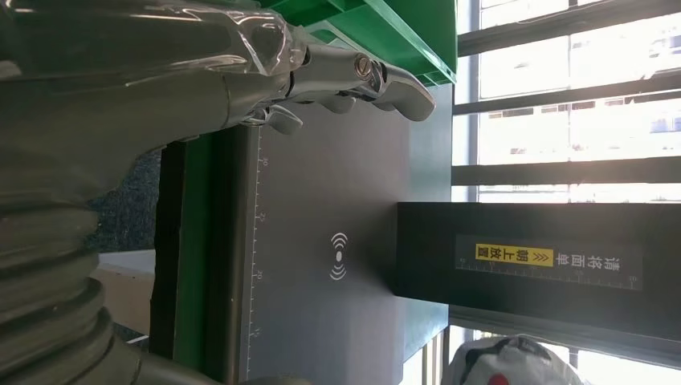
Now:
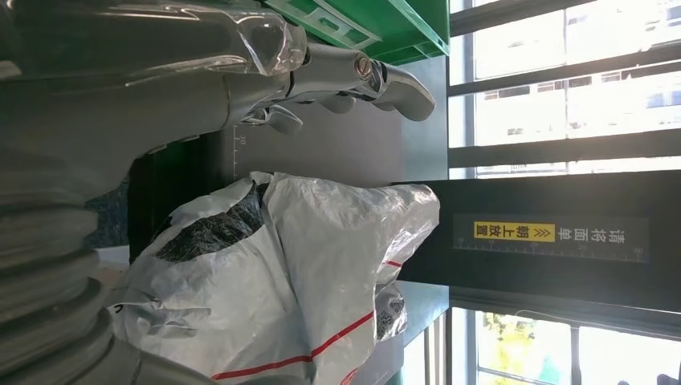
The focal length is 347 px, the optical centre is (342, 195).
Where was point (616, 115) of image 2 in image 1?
[618, 139]
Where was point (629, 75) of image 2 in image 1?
[632, 101]
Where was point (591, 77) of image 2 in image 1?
[594, 101]
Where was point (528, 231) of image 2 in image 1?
[528, 255]
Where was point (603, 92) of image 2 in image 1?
[606, 115]
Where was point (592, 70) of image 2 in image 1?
[595, 95]
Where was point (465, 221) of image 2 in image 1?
[467, 242]
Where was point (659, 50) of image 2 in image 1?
[661, 79]
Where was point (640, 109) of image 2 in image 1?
[643, 134]
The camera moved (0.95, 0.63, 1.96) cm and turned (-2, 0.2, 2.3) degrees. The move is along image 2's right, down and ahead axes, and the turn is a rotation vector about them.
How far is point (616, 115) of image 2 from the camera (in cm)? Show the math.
In image 1: (618, 139)
Lens distortion: small
Without the rotation = (618, 139) rotated by (2, -0.2, -2.3) degrees = (615, 116)
Shift in x = 615 - 616 = -1 px, too small to triangulate
Estimated depth ~ 250.8 cm
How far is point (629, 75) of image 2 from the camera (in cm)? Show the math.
In image 1: (632, 101)
Lens distortion: small
Without the rotation = (632, 101) rotated by (2, -0.2, -2.3) degrees = (629, 76)
Shift in y = 76 - 75 = 1 px, too small to triangulate
Estimated depth ~ 246.5 cm
